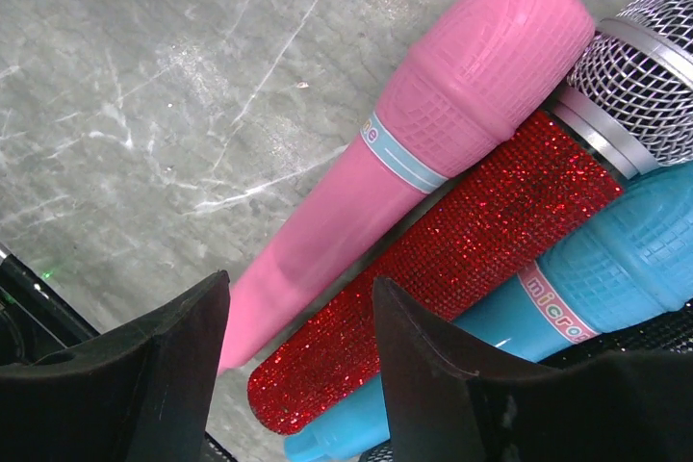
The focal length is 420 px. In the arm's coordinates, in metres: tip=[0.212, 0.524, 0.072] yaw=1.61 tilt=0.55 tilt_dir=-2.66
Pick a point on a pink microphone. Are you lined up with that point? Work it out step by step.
Pink microphone: at (487, 63)
Spot straight below the gripper: (315, 256)
Gap right in the image ≈ 0.055 m
Gap up in the image ≈ 0.072 m
Image right, in the arm's axes = (cos(yaw), sin(yaw)) = (cos(1.61), sin(1.61)) = (-0.039, 0.999)
Image up, in the arm's axes = (-sin(yaw), cos(yaw)) = (-0.999, -0.039)
Move = gap right × image right + gap up × image up = 0.055 × (-0.039, 0.999) + 0.072 × (-0.999, -0.039) = (-0.074, 0.052) m
New position = tip + move = (0.212, 0.524) + (-0.074, 0.052) = (0.138, 0.576) m
Distance to move = √((-0.074)² + 0.052²) = 0.090 m
Lined up (within 0.02 m)? 0.090 ≥ 0.02, so no
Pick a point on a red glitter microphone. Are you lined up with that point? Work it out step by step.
Red glitter microphone: at (624, 122)
Spot straight below the gripper: (315, 256)
Gap right in the image ≈ 0.093 m
Gap up in the image ≈ 0.056 m
Image right, in the arm's axes = (cos(yaw), sin(yaw)) = (cos(1.61), sin(1.61)) = (-0.039, 0.999)
Image up, in the arm's axes = (-sin(yaw), cos(yaw)) = (-0.999, -0.039)
Move = gap right × image right + gap up × image up = 0.093 × (-0.039, 0.999) + 0.056 × (-0.999, -0.039) = (-0.060, 0.091) m
New position = tip + move = (0.212, 0.524) + (-0.060, 0.091) = (0.152, 0.615) m
Distance to move = √((-0.060)² + 0.091²) = 0.109 m
Lined up (within 0.02 m)? 0.109 ≥ 0.02, so no
